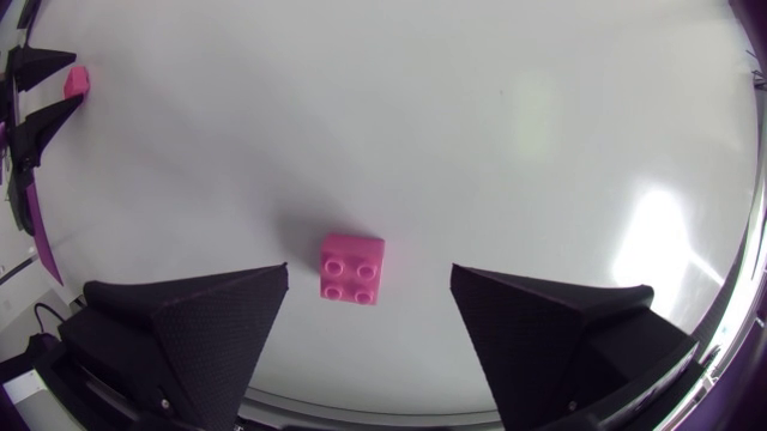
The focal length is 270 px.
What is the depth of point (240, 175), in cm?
14.5
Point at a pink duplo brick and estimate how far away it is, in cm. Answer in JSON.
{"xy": [352, 253], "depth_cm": 13.5}
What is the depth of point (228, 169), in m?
0.14
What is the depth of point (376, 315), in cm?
16.3
